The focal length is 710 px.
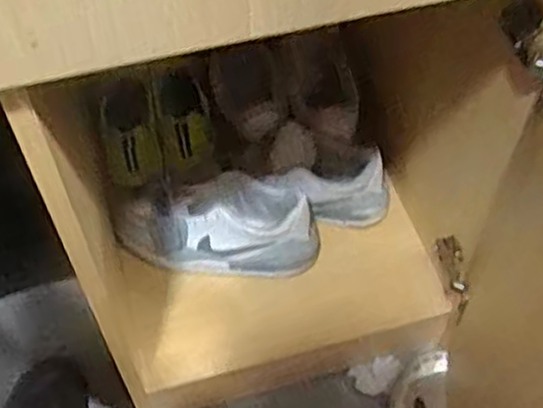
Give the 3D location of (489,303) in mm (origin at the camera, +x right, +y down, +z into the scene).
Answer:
(234, 106, 763)

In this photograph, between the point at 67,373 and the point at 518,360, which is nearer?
the point at 518,360

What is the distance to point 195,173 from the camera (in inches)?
36.72

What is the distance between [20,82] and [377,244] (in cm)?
59.0

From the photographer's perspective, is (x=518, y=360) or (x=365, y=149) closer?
(x=518, y=360)

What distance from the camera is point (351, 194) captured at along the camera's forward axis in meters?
0.871

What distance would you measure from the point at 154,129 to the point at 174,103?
4.4 cm

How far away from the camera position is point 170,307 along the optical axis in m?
0.846

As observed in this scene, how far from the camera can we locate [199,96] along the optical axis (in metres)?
0.889

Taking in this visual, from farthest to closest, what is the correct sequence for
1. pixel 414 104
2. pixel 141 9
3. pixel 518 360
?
pixel 414 104, pixel 518 360, pixel 141 9

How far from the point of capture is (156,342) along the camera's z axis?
81.3 centimetres

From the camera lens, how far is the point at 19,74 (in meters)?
0.410

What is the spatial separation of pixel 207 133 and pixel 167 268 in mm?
180

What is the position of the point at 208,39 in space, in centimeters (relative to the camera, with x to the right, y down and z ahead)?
(-3.8, -9.8, 42.5)

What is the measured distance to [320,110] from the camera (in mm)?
883

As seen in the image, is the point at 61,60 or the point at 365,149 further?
the point at 365,149

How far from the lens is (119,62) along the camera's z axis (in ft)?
1.387

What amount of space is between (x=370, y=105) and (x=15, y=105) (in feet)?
1.688

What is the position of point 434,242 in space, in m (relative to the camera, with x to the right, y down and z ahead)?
(0.193, 0.046, 0.845)

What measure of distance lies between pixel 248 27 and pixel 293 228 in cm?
42.4

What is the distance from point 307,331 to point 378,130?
0.260 meters

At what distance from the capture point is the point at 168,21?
1.349 ft

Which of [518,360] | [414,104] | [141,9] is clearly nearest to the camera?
[141,9]
